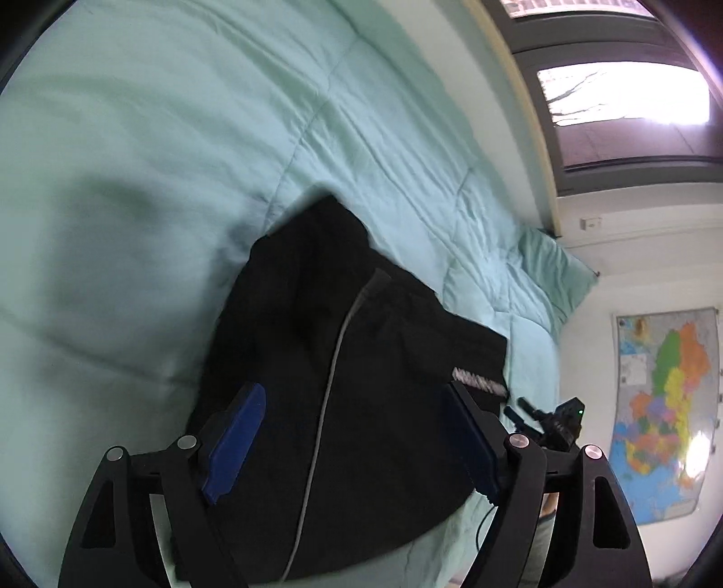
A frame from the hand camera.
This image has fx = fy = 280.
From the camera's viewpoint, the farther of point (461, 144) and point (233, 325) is point (461, 144).
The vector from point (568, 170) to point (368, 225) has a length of 94.1 cm.
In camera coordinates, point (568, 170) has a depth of 69.7 cm.
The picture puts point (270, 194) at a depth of 21.0 cm.
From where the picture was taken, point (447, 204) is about 47.7 cm away.
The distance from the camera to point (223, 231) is 18.3 cm.
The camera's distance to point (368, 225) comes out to 30.9 cm.
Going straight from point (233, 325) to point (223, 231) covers 6.9 cm.
